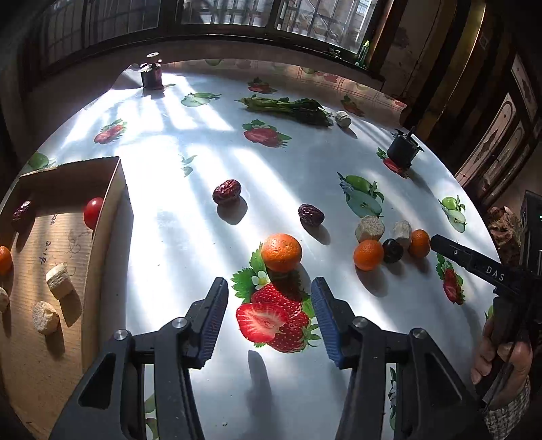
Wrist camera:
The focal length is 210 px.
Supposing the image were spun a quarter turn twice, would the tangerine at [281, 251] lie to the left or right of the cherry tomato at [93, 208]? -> Left
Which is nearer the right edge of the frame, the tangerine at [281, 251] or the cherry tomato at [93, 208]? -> The tangerine
